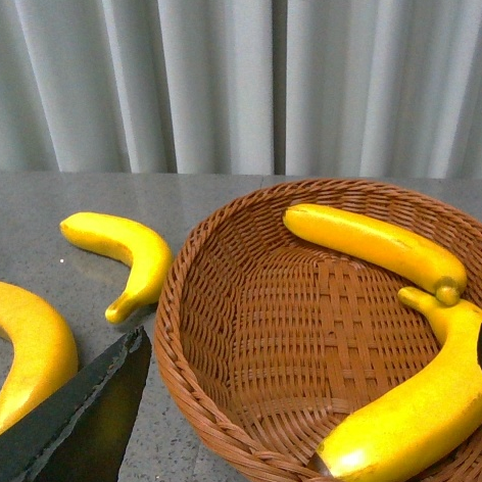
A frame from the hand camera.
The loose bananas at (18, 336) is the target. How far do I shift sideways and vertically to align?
18.5 cm to the left, 13.0 cm down.

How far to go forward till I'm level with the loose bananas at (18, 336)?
13.8 cm.

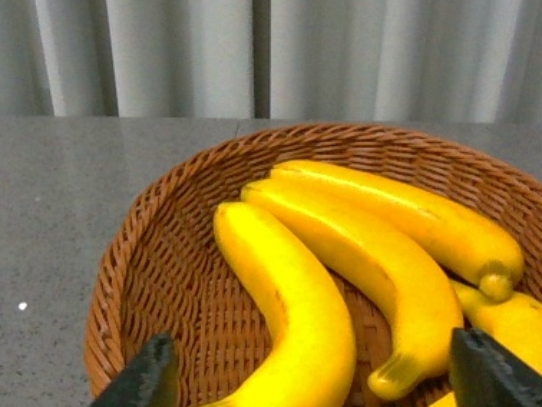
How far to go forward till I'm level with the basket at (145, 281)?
17.2 cm.

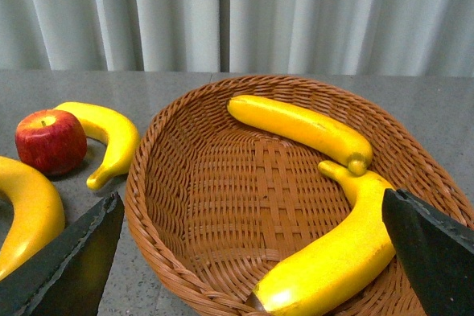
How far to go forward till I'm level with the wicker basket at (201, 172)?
20.1 cm.

